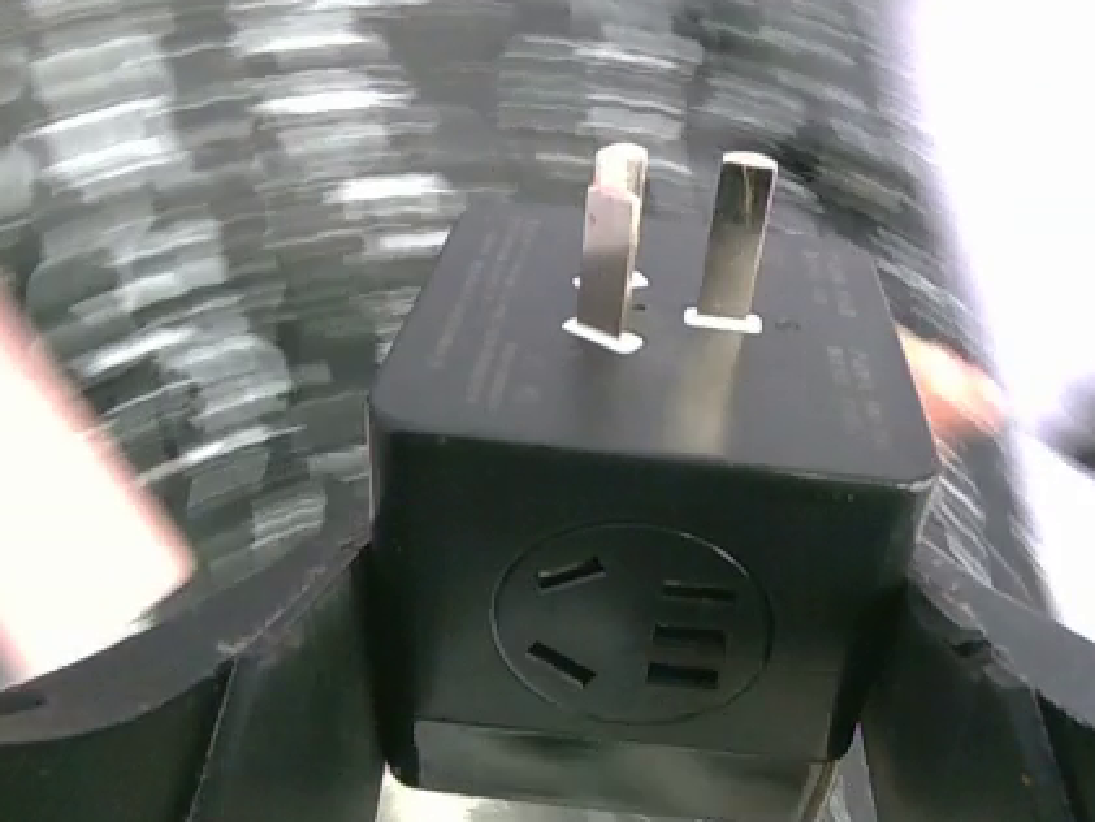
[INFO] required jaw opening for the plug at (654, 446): 5.5 centimetres.
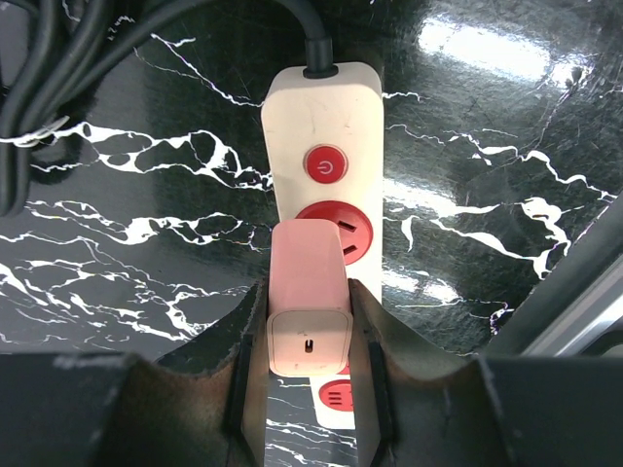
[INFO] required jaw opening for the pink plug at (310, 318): 2.6 centimetres.
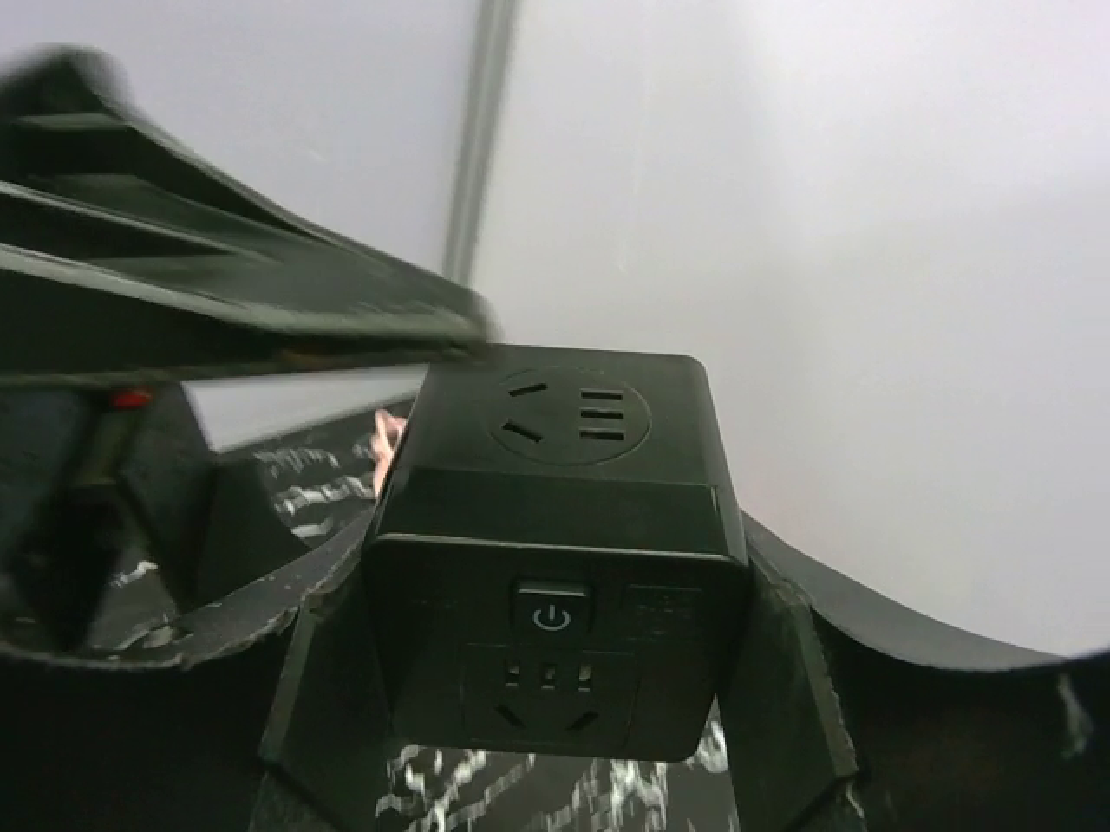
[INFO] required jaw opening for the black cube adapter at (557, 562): 5.6 centimetres.
